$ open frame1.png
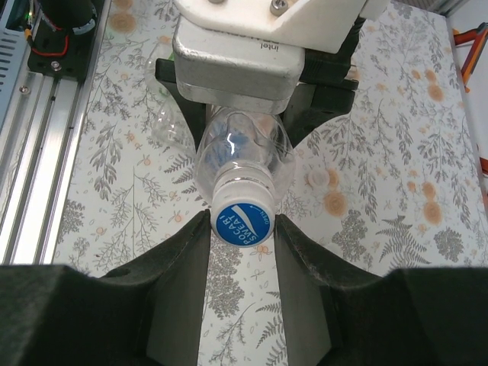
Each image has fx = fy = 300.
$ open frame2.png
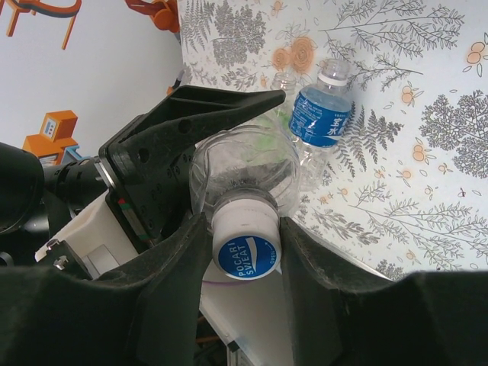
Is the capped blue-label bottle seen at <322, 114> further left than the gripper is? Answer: Nope
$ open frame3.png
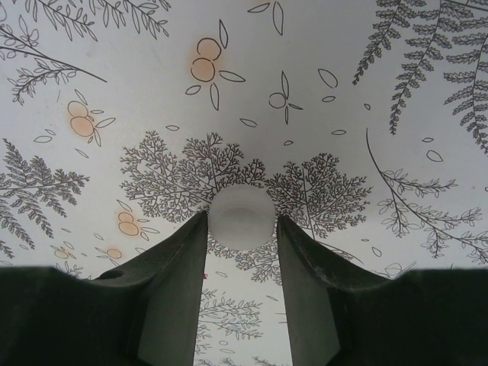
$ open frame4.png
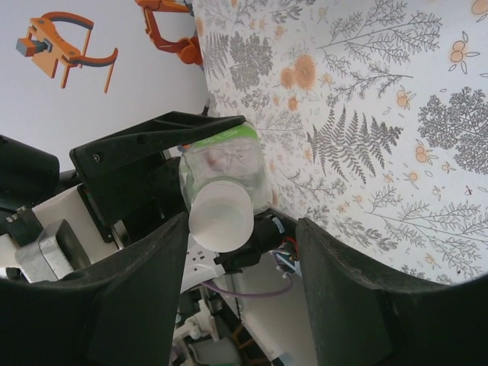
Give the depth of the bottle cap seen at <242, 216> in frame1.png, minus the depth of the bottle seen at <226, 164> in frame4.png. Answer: -2.2 inches
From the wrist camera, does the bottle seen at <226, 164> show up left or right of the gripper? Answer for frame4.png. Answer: Left
